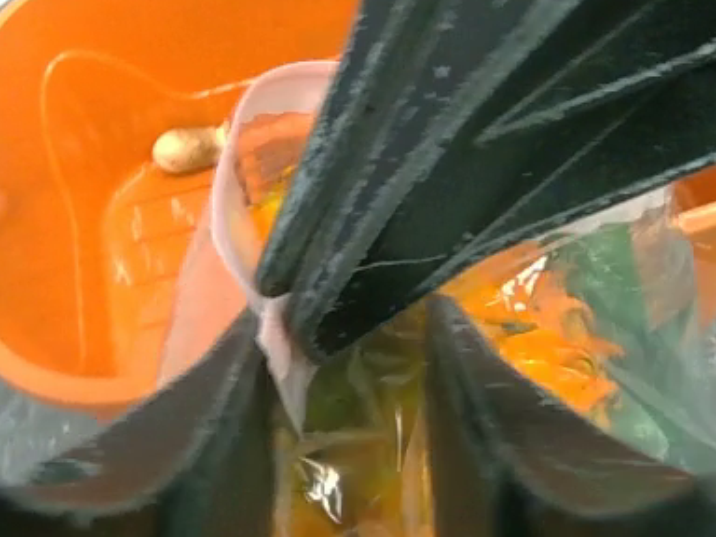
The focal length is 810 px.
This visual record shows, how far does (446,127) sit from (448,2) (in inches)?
0.54

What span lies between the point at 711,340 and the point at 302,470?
0.378m

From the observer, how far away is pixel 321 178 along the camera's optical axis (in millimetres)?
101

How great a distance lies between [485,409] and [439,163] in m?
0.029

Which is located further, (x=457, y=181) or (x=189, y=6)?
(x=189, y=6)

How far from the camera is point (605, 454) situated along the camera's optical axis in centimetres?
8.1

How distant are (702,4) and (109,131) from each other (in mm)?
443

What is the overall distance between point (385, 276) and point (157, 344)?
377 mm

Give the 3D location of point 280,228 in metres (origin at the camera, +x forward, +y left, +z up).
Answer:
(0.108, 0.010, 0.005)

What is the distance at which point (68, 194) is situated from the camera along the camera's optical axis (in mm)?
468

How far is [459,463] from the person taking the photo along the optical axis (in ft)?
0.310

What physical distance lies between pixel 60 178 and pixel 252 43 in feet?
0.464

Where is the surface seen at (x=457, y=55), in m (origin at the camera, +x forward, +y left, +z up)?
(0.086, -0.011, 0.023)

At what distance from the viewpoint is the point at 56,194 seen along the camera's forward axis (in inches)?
17.74

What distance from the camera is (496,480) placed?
73 mm

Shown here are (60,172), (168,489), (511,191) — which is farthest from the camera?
(60,172)

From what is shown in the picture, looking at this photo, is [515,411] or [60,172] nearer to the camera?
[515,411]

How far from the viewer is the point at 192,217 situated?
0.514 m

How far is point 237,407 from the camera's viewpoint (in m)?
0.096

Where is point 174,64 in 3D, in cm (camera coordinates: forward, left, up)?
(49.2, 11.4, 12.7)

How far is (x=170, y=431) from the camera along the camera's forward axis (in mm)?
89

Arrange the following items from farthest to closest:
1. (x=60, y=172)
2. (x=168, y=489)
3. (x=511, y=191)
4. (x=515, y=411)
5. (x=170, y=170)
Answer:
(x=170, y=170) > (x=60, y=172) > (x=511, y=191) > (x=515, y=411) > (x=168, y=489)

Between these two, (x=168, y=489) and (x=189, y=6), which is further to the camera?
(x=189, y=6)
